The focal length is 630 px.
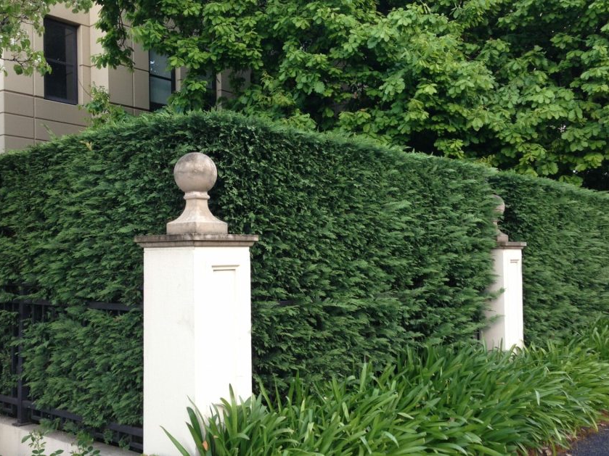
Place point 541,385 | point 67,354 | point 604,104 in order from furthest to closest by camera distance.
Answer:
1. point 604,104
2. point 541,385
3. point 67,354

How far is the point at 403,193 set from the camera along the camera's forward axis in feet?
18.4

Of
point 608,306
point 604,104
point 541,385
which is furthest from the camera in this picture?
point 604,104

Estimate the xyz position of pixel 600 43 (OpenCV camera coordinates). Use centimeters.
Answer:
(460, -286, 984)

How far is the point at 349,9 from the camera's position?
30.2 ft

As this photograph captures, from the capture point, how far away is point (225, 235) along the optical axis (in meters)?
3.80

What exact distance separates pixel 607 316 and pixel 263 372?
22.4 ft

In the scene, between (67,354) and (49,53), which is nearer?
(67,354)

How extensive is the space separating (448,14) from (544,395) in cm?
755

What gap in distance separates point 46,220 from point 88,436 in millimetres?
1694

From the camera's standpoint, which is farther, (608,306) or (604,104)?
(604,104)

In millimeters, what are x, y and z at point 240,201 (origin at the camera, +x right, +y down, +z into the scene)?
(-424, -173, 4134)

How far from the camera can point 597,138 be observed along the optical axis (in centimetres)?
1051

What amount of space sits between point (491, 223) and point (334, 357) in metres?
2.86

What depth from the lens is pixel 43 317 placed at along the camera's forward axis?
4.86 metres

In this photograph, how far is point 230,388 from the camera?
3813 millimetres

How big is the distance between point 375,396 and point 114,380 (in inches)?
72.3

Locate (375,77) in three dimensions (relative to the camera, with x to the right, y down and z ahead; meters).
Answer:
(1.06, -2.25, 9.37)

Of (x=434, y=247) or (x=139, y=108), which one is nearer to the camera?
(x=434, y=247)

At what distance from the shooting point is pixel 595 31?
10.3m

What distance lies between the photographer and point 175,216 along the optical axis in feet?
13.5

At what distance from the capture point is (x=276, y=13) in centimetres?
928

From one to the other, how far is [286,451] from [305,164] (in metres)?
2.10
